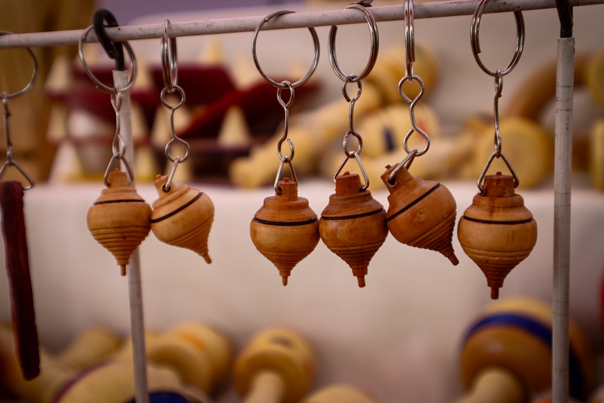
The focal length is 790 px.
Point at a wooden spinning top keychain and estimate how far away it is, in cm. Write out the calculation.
Pixel: (285, 209)
Edge pixels: (285, 11), (285, 284)
Apparent size = 284 - 11 = 273 px
Real size ≈ 9.4 cm
Depth = focal length × real size / apparent size = 790 × 9.4 / 273 = 27.2 cm
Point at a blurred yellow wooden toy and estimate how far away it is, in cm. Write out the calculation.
Pixel: (189, 354)
Edge pixels: (125, 344), (229, 364)
Apparent size = √((229 - 125)² + (364 - 344)²) = 106 px
Real size ≈ 5.9 cm
Depth = focal length × real size / apparent size = 790 × 5.9 / 106 = 44.0 cm
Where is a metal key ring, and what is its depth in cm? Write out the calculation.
Pixel: (258, 63)
Edge pixels: (259, 23), (307, 79)
Apparent size = √((307 - 259)² + (79 - 23)²) = 74 px
Real size ≈ 2.5 cm
Depth = focal length × real size / apparent size = 790 × 2.5 / 74 = 26.7 cm
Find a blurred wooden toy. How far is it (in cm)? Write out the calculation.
Pixel: (333, 119)
Edge pixels: (237, 185), (433, 54)
Apparent size = √((433 - 237)² + (185 - 54)²) = 236 px
Real size ≈ 15.3 cm
Depth = focal length × real size / apparent size = 790 × 15.3 / 236 = 51.2 cm
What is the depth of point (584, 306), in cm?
41.9
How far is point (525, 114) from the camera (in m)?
0.478
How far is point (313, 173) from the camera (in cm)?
56.8
